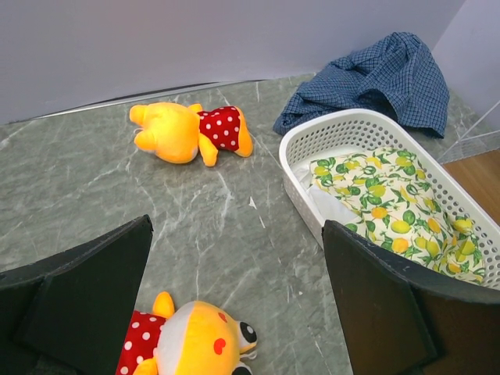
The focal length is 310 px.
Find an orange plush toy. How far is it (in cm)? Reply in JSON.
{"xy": [177, 130], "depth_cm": 48.0}
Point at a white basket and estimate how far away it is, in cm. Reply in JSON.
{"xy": [351, 130], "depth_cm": 56.0}
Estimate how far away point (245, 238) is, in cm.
47.7
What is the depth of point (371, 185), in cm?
47.9
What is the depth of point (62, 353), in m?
0.080
